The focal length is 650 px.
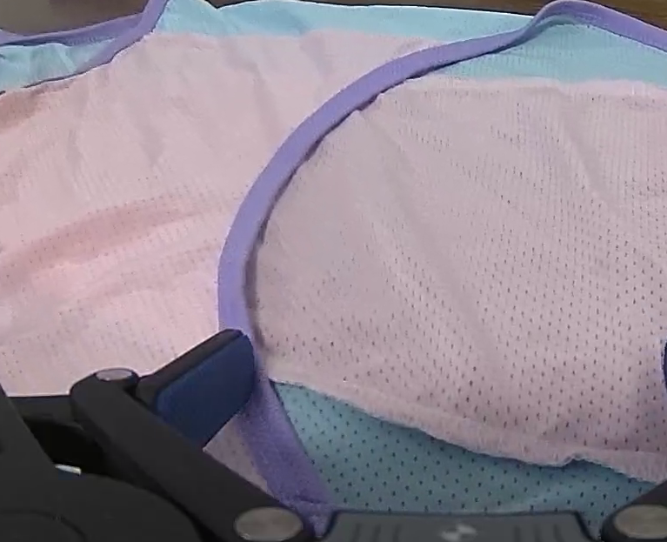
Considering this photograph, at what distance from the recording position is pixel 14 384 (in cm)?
17.7

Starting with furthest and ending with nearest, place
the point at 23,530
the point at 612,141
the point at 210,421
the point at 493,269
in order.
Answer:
the point at 612,141 → the point at 493,269 → the point at 210,421 → the point at 23,530

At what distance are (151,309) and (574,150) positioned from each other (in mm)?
148

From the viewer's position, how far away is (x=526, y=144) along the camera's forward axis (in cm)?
21.7

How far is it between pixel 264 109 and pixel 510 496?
0.183 metres

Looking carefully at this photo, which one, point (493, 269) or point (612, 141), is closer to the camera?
point (493, 269)

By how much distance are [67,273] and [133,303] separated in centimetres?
3.3

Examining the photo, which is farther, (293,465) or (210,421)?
(293,465)

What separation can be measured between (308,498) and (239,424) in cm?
2.6

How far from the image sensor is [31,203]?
0.241 metres

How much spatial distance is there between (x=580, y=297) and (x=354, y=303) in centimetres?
6.2

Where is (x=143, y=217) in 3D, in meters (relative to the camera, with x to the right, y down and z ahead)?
(-0.067, -0.017, 0.220)

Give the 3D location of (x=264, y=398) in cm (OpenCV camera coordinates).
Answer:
(-1.8, 3.2, 15.9)

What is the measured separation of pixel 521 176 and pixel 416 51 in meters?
0.092

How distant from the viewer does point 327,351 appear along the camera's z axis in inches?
6.72

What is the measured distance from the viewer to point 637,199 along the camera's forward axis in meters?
0.187

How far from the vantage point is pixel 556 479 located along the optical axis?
0.435 ft

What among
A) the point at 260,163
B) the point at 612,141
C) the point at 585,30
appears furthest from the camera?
the point at 585,30

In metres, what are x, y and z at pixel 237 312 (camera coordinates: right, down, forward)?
(-0.027, 0.012, 0.182)

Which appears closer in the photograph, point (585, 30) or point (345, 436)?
point (345, 436)

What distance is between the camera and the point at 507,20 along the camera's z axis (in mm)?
284

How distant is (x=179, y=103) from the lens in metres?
0.275

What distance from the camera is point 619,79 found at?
23.8cm
